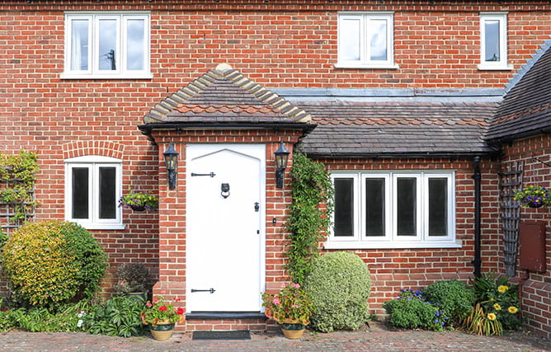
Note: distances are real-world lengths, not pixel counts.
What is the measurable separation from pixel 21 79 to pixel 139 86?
2314mm

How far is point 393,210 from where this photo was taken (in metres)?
9.42

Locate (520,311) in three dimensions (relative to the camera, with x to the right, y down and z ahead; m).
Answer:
(4.10, 2.26, 8.55)

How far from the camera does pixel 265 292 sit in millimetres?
8203

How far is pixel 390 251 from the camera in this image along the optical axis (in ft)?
30.7

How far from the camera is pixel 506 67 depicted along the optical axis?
10.6 metres

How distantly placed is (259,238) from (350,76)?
4.18 m

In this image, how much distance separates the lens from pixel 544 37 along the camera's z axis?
10633mm

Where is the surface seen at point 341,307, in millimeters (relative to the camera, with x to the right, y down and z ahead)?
(1051, 2076, 8094)

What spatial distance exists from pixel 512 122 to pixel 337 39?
377 centimetres

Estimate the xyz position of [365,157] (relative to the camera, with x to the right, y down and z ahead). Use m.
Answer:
(1.62, -0.34, 9.19)

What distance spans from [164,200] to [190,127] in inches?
48.9

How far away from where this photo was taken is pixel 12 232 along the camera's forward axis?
31.8ft

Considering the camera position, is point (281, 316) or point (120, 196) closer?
point (281, 316)

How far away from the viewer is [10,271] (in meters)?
8.75

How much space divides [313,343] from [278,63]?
5.58 meters

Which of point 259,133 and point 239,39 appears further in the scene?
point 239,39

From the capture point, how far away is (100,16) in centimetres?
1026

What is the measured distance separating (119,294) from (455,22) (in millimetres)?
8472

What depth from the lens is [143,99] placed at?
10109 mm
